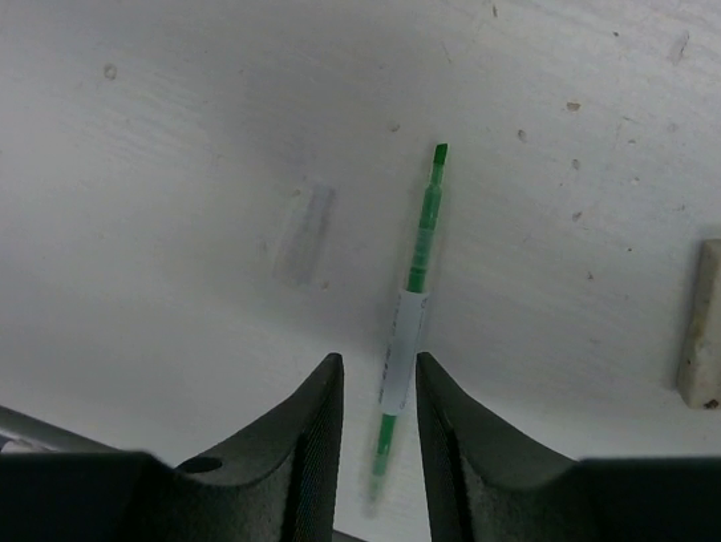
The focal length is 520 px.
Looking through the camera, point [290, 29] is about 14.6 cm away.
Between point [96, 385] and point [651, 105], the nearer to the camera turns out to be point [651, 105].
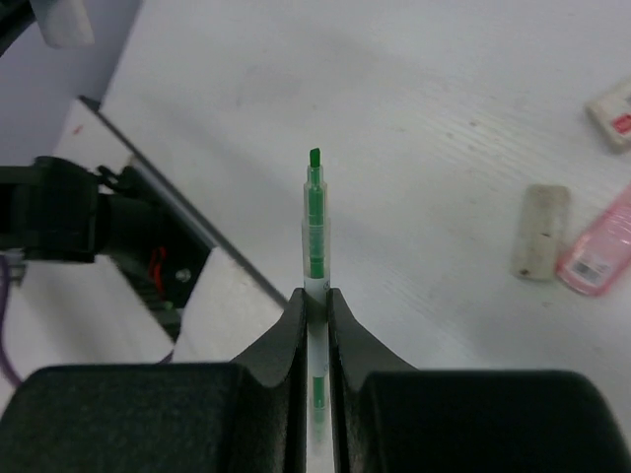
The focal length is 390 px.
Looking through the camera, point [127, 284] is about 45.9 cm away.
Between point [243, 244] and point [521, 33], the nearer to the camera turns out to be point [521, 33].
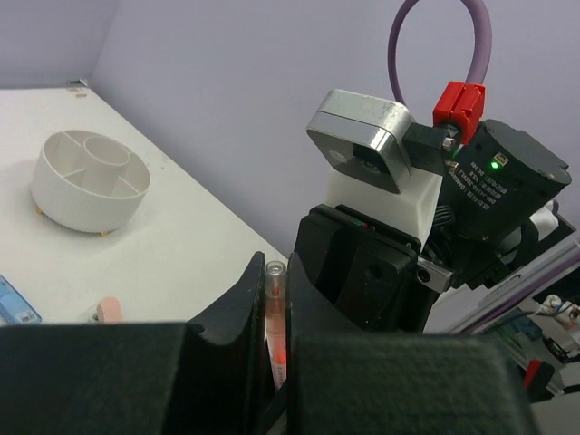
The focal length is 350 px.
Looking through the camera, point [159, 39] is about 76.9 cm away.
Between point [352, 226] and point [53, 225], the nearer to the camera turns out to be point [352, 226].
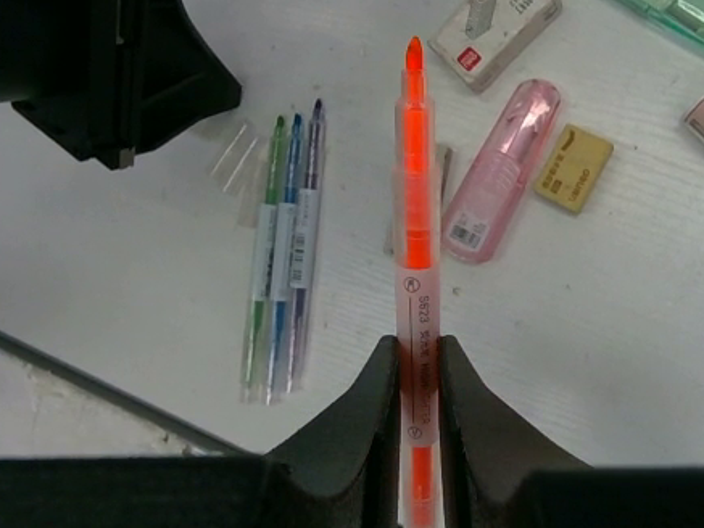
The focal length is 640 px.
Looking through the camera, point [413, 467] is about 13.3 cm away.
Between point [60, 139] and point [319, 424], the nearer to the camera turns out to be point [319, 424].
